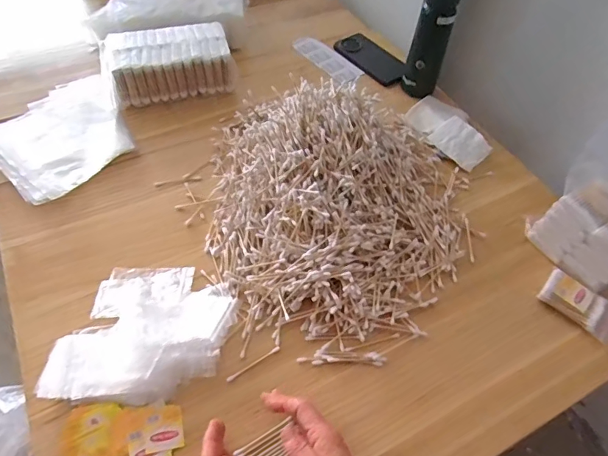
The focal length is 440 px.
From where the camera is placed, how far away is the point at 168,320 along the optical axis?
504 millimetres

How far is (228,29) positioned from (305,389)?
24.39 inches

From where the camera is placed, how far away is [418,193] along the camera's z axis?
2.006 feet

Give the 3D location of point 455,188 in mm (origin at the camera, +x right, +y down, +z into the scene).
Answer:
(218, -57, 640)

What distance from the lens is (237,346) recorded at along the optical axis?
19.81 inches

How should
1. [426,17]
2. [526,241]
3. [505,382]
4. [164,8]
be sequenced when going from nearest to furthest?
[505,382] < [526,241] < [426,17] < [164,8]

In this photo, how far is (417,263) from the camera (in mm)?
565

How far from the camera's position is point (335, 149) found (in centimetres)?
58.7

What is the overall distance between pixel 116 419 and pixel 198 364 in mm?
93

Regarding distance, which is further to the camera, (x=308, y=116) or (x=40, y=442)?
(x=308, y=116)

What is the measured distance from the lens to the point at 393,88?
76.9cm

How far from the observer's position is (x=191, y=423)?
46.0 cm

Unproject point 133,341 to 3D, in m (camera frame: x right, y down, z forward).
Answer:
(-0.183, 0.122, 0.477)

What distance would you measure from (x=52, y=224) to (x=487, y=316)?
1.857ft

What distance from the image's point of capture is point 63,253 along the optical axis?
0.559 m

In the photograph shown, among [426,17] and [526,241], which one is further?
[426,17]

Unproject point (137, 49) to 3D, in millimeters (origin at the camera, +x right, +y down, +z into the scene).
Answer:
(-264, -282, 704)

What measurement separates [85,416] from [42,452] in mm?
51

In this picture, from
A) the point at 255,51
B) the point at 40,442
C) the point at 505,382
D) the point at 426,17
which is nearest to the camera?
the point at 40,442

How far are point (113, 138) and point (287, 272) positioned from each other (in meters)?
0.351

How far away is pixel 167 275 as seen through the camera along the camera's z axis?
556 mm

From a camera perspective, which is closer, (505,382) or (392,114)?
(505,382)

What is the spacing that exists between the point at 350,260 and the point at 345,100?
22.6 cm
